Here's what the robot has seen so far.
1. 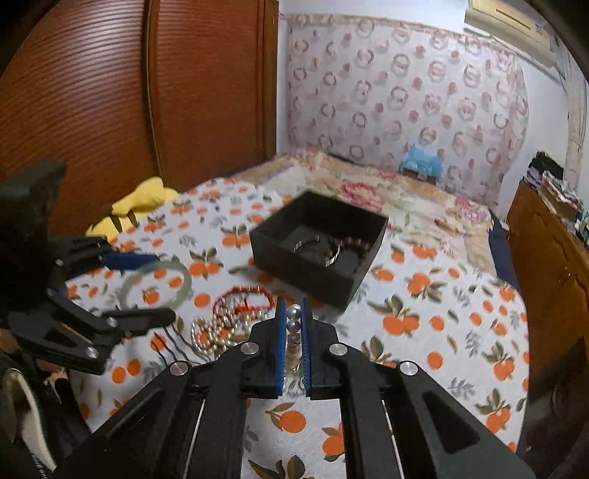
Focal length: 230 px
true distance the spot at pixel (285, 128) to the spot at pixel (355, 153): 801 mm
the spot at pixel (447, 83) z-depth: 1156 mm
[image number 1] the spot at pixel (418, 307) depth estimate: 237 mm
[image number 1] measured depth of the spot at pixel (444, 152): 1526 mm
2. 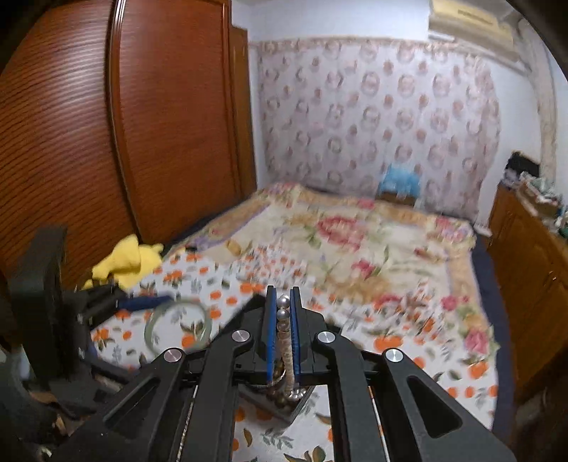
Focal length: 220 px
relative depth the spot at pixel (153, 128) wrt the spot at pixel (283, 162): -1454 mm
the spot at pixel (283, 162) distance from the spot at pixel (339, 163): 600 mm
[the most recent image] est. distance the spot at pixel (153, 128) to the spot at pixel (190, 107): 244 mm
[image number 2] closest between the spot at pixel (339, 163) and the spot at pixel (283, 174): the spot at pixel (339, 163)
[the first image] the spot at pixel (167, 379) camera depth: 58 mm
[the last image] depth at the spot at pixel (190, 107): 880 mm
